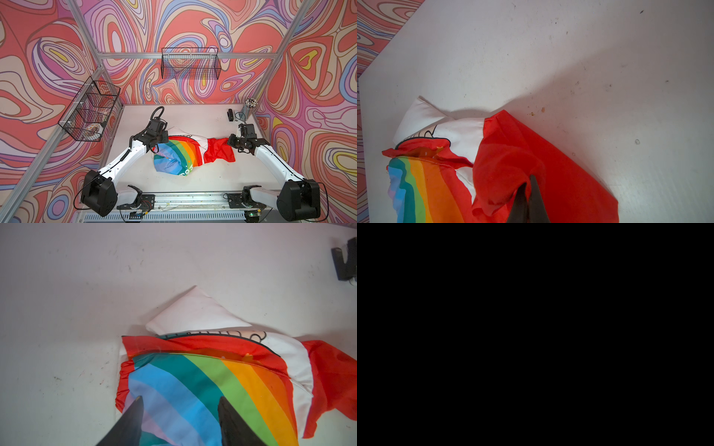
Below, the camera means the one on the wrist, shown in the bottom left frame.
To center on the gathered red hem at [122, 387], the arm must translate left.
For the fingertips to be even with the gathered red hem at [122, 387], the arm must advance 0.080 metres.
